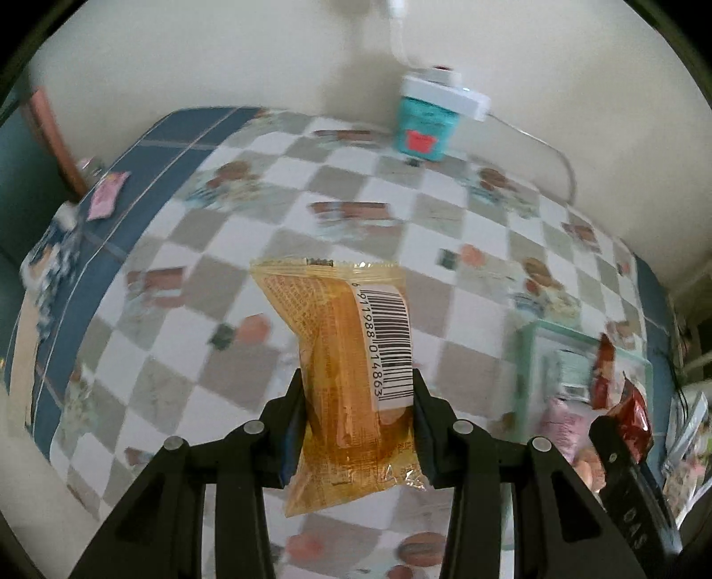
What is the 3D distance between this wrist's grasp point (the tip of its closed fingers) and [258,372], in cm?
12.0

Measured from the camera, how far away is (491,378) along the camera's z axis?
0.23m

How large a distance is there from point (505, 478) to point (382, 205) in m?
0.30

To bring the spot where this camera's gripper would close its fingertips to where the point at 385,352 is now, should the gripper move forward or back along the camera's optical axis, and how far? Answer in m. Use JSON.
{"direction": "back", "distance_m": 0.040}

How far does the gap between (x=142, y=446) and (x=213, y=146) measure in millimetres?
422

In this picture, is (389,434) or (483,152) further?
(483,152)

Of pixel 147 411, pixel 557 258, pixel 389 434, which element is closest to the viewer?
pixel 389 434

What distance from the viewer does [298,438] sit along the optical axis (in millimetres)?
82

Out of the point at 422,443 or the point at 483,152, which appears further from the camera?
the point at 483,152

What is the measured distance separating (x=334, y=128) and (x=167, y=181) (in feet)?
0.89

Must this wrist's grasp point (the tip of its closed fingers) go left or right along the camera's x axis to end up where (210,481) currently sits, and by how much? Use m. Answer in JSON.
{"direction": "left", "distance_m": 0.043}

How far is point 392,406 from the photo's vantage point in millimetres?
86

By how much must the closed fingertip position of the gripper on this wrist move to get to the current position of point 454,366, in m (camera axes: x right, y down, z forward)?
(0.090, 0.020, 0.102)

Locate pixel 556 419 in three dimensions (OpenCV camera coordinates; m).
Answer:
(0.185, 0.103, 0.184)

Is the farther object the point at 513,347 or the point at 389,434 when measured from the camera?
the point at 513,347

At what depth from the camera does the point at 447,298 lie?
0.856 feet

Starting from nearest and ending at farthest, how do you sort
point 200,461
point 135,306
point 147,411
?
point 200,461 < point 147,411 < point 135,306

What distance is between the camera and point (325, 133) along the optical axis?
36.4 centimetres

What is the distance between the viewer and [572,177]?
0.32 m

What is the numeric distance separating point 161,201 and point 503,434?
1.614ft

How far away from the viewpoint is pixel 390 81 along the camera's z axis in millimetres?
310

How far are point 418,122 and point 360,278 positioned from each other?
31.1cm

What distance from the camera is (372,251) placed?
275 millimetres

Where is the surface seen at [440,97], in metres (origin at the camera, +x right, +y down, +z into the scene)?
(0.110, -0.268, 0.263)

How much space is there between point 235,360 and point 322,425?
0.16 metres

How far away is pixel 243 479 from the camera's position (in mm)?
53

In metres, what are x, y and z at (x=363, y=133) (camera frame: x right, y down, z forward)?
(0.014, -0.271, 0.370)
